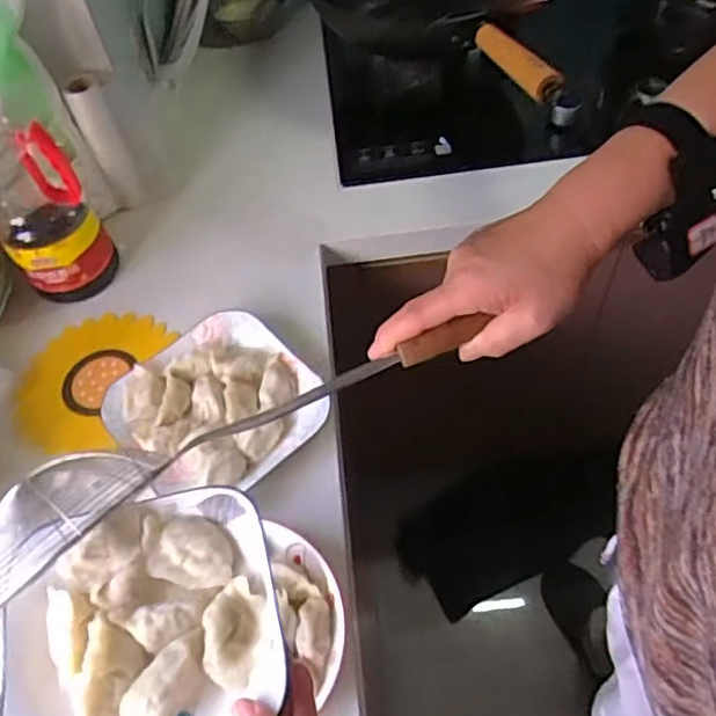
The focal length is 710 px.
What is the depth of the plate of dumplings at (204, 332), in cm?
72.1
